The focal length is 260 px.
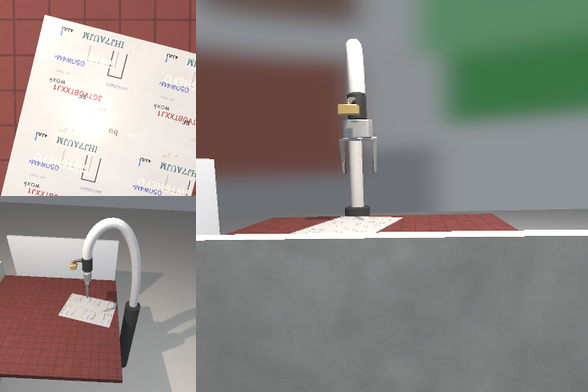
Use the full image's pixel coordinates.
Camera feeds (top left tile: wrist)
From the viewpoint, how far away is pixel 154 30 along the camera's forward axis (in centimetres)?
29.1

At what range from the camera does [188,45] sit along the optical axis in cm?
29.3

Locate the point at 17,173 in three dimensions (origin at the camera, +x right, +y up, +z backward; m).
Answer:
(-0.091, -0.085, -0.283)

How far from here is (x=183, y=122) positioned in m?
0.291

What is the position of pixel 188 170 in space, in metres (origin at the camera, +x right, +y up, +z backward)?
(0.102, -0.082, -0.291)

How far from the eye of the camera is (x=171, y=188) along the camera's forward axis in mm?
290

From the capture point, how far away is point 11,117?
28.3 cm

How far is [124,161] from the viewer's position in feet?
0.945

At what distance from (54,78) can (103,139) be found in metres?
0.087

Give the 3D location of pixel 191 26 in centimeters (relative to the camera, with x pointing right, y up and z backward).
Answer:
(10.4, 8.0, -29.3)

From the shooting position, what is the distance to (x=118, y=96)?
0.288 metres

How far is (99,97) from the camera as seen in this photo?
28.8 centimetres

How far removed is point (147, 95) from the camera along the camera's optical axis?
290mm
